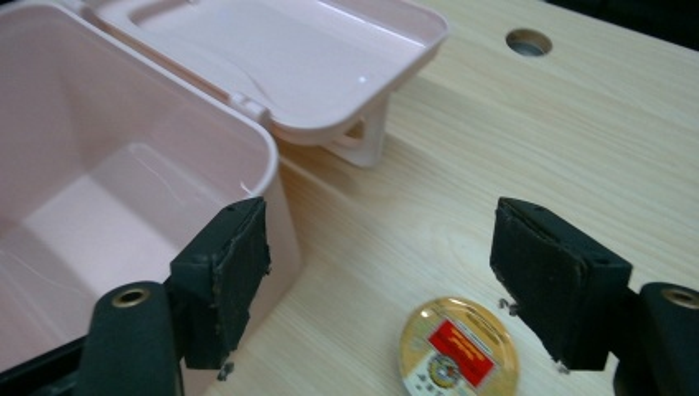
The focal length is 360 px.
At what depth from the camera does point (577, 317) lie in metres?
0.07

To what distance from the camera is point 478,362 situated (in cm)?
20.4

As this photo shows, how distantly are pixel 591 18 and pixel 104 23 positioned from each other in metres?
0.49

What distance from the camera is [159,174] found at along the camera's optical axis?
302 millimetres

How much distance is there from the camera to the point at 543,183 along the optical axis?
0.29 m

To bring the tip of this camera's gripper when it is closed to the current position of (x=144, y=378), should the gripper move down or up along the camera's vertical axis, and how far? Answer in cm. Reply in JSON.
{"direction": "down", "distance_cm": 1.7}

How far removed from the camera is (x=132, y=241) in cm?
27.1

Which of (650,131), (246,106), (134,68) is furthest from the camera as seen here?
(650,131)

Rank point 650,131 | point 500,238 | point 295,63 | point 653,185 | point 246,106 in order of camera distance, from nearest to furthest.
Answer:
point 500,238, point 246,106, point 295,63, point 653,185, point 650,131

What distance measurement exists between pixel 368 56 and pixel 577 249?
211mm

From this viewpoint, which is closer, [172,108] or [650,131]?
[172,108]

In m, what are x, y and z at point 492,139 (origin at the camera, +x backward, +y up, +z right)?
(-0.320, 0.052, 0.128)

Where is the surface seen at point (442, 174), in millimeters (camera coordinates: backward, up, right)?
(-301, 20, 79)

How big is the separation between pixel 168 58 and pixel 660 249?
0.36 metres

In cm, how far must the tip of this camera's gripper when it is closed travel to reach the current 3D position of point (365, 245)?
15.9

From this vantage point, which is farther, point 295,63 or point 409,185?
point 409,185

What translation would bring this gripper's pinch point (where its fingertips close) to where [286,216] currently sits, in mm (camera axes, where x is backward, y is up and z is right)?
(-74, -4, -41)

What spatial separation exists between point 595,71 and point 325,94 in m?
0.31

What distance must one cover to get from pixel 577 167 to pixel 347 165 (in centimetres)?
19.7

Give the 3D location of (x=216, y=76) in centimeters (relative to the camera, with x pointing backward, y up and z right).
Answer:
(-20.2, 6.8, -7.5)

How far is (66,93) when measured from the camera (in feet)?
0.85

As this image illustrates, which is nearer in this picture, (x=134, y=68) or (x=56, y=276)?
(x=134, y=68)

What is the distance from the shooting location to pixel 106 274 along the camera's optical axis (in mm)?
258

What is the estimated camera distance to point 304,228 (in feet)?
0.91

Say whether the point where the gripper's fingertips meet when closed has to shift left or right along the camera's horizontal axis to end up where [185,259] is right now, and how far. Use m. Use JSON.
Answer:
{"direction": "left", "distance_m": 0.039}

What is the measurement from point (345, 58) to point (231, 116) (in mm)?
112

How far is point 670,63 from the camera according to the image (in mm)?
371
